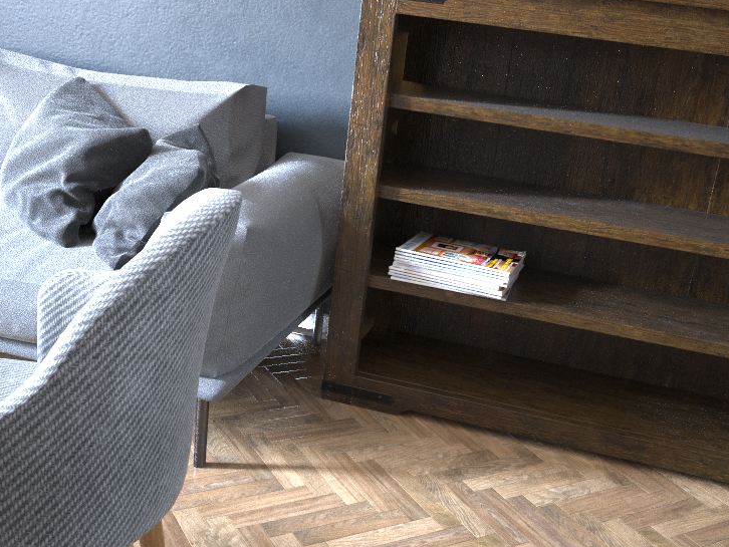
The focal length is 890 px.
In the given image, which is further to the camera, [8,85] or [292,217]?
[8,85]

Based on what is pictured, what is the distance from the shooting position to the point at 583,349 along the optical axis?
2601 mm

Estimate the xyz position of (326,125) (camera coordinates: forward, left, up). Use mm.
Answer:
(2686, 113, 444)

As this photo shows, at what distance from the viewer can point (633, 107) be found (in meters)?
2.38

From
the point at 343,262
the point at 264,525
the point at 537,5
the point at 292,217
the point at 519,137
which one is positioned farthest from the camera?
the point at 519,137

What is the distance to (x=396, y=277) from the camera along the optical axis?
233 centimetres

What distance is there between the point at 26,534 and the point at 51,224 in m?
1.25

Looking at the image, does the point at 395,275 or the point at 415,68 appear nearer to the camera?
the point at 395,275

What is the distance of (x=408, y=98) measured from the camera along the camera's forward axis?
86.4 inches

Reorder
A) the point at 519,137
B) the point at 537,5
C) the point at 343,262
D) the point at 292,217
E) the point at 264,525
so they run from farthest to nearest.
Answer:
the point at 519,137 → the point at 343,262 → the point at 292,217 → the point at 537,5 → the point at 264,525

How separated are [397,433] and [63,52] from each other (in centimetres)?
163

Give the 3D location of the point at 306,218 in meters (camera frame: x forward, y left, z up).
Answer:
(2.23, 0.14, 0.14)

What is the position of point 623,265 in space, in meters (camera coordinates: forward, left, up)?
(2.50, -0.73, 0.02)

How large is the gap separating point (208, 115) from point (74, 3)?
2.48 ft

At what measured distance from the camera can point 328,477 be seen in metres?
2.08

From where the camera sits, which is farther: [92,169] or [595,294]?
[595,294]

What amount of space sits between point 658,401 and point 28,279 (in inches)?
65.8

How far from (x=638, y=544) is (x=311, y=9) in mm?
1694

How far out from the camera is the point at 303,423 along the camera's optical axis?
2.31m

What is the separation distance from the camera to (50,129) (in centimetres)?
222

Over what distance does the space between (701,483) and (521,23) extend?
1.22 meters

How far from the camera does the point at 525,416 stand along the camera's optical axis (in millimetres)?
2300

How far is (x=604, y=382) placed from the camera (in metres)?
2.54
